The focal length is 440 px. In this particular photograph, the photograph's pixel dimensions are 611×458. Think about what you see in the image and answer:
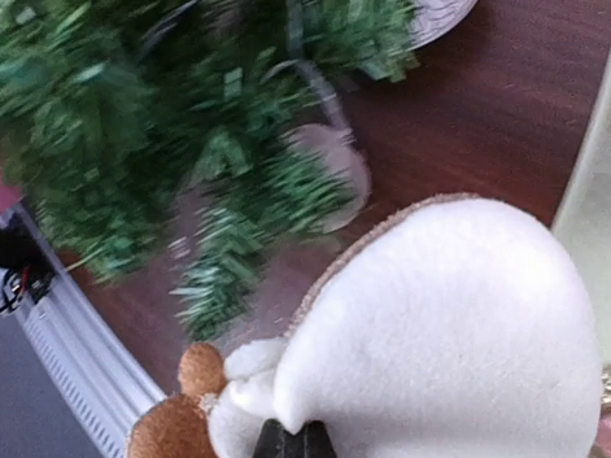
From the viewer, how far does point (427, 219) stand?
0.078 m

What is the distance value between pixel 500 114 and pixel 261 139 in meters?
0.247

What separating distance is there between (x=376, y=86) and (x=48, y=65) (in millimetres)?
331

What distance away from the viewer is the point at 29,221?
629 mm

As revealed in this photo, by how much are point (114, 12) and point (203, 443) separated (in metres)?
0.127

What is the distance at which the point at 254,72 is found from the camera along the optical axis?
16.7cm

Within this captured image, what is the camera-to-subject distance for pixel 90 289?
1.688 ft

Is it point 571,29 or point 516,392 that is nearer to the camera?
point 516,392

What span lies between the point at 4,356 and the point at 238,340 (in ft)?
1.581

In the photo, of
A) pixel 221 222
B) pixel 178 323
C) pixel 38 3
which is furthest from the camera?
pixel 178 323

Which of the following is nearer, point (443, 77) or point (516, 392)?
point (516, 392)

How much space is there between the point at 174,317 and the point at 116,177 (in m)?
0.311

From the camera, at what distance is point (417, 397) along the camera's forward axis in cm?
7.7

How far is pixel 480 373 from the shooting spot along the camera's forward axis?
0.250ft

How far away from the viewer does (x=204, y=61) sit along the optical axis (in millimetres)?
156

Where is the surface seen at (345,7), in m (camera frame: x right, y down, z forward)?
(0.018, -0.092, 0.168)

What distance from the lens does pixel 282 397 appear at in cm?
8.1

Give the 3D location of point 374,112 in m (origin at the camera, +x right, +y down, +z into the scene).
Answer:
(0.063, -0.106, 0.389)

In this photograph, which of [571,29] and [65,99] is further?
[571,29]

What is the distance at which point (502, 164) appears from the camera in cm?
32.5

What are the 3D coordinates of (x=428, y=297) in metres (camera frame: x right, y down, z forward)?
(0.021, 0.012, 0.074)

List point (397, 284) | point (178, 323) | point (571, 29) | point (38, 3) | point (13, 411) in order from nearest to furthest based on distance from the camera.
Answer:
1. point (397, 284)
2. point (38, 3)
3. point (571, 29)
4. point (178, 323)
5. point (13, 411)

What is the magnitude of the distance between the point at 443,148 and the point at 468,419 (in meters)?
0.303
